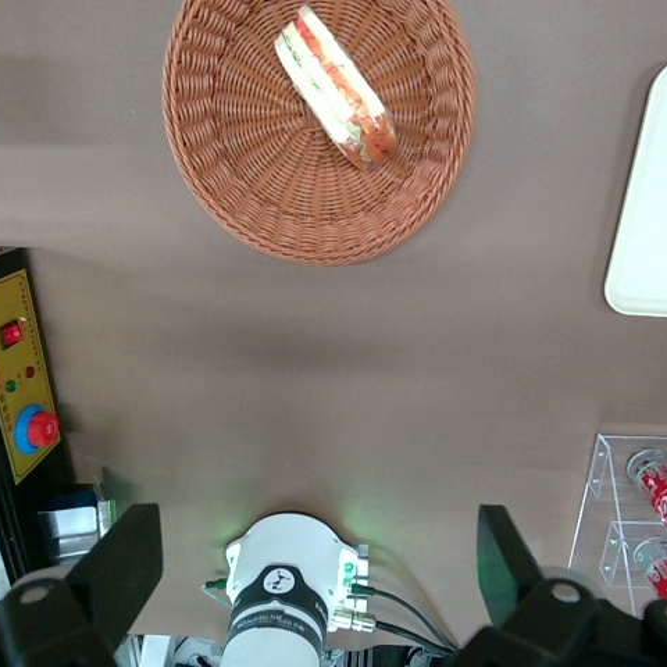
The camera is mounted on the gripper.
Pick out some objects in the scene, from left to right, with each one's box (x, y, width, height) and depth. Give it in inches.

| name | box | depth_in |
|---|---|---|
| round wicker basket | [163, 0, 311, 265] | 22.1 |
| wrapped sandwich | [275, 6, 122, 164] | 17.4 |

